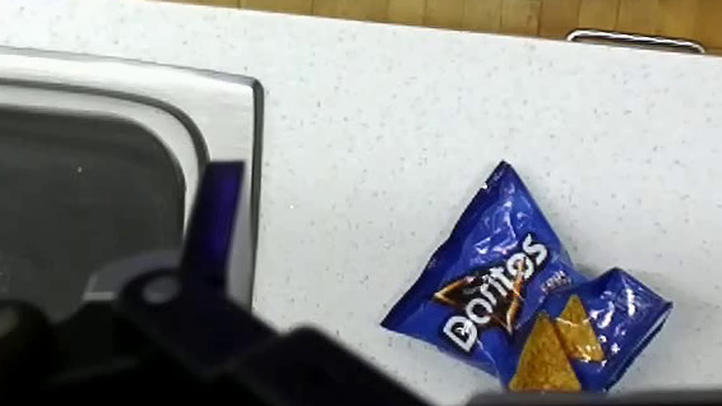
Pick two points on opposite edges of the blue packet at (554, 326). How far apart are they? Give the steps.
Actual span ≈ 12.6 cm
Edges: (442, 243), (620, 374)
Span in the image = √((620 − 442)² + (374 − 243)²) = 221 px
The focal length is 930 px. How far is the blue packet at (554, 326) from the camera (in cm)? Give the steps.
Distance = focal length × actual span / span in the image = 930 × 12.6 / 221 = 53.0 cm
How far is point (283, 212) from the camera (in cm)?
60.9
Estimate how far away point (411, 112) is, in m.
0.596
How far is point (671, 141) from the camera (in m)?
0.586
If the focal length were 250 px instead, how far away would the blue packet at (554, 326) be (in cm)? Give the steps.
Distance = focal length × actual span / span in the image = 250 × 12.6 / 221 = 14.3 cm
